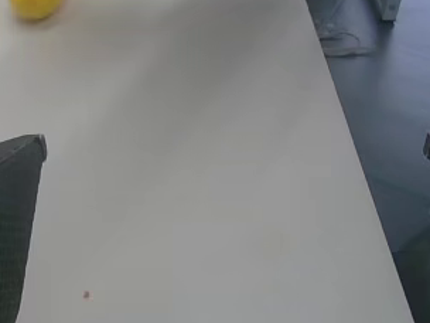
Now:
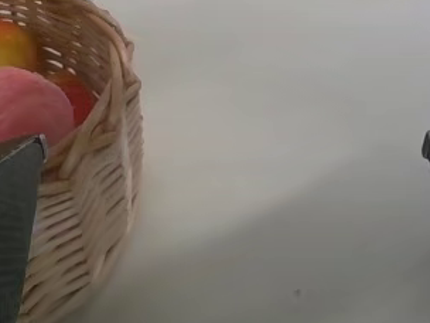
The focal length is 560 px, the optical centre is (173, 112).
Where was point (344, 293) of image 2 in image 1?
[134, 267]
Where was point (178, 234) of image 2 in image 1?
out of view
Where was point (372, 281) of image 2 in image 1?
[158, 243]
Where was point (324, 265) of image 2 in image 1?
[110, 246]
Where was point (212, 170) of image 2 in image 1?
out of view
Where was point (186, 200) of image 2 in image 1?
out of view
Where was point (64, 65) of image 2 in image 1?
out of view
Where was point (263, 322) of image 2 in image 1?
out of view
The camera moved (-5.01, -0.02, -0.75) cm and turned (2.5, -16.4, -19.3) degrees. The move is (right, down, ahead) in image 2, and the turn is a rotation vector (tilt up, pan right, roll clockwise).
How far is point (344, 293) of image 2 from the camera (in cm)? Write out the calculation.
Same point in image 1: (134, 267)
Lens distortion: small
Without the rotation = (134, 267) rotated by (-2.5, 16.4, 19.3) degrees = (239, 300)
Parallax in x = 239 - 344 = -105 px
Pixels from centre = 239 - 173 = 66 px
Depth = (focal length * move right - pixels from centre * move ahead) / parallax = (560 * (-5.01) - 66 * (-0.75)) / (-105) = (-2805.6 - (-49.5)) / (-105) = -2756.1 / (-105) = 26.2 cm
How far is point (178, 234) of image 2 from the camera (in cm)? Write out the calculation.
Same point in image 1: out of view, so can't triangulate
Depth by eye ≈ 28.3 cm
